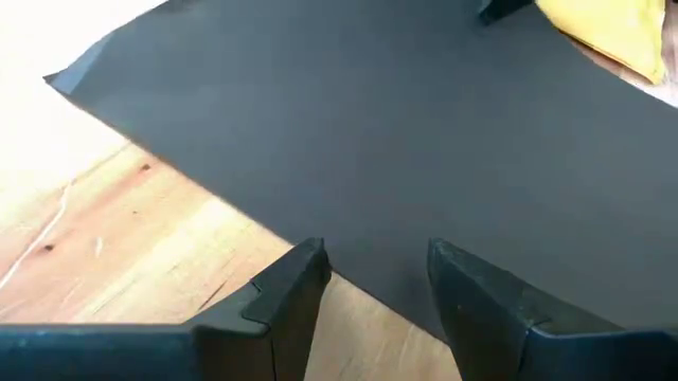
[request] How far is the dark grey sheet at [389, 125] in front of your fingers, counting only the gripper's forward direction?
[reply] 5.0 centimeters.
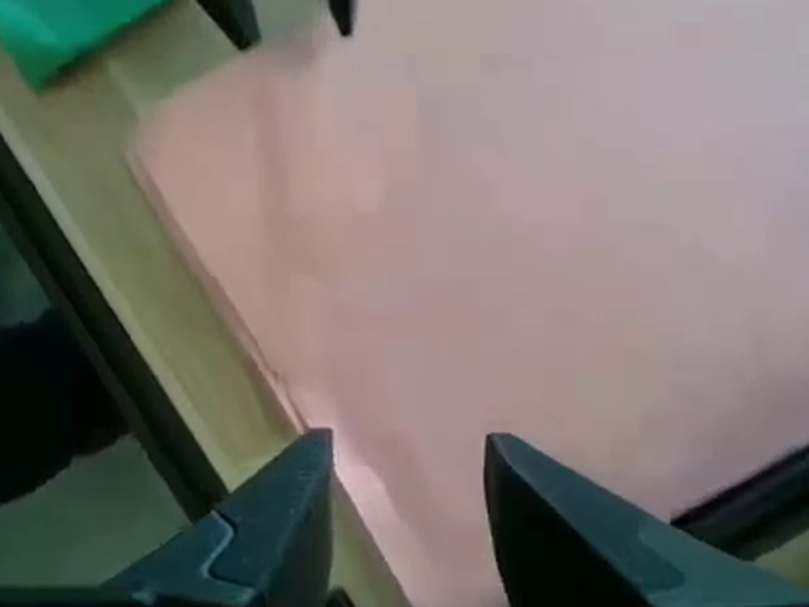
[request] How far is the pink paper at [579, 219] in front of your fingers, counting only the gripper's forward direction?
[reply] 15.4 centimeters.
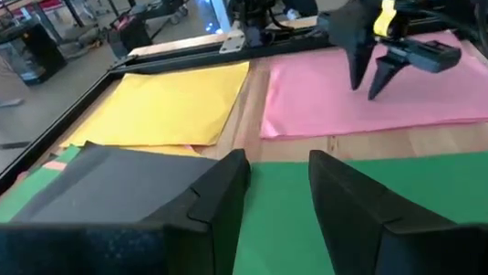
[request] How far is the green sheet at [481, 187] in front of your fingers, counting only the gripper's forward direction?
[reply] 14.3 centimeters.
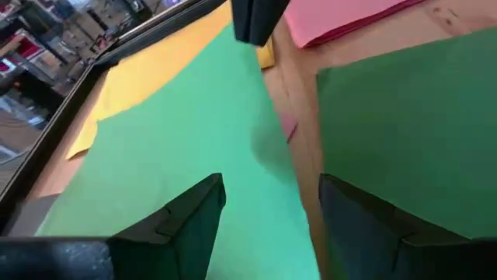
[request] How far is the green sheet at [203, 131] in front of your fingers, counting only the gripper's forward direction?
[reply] 13.3 centimeters.
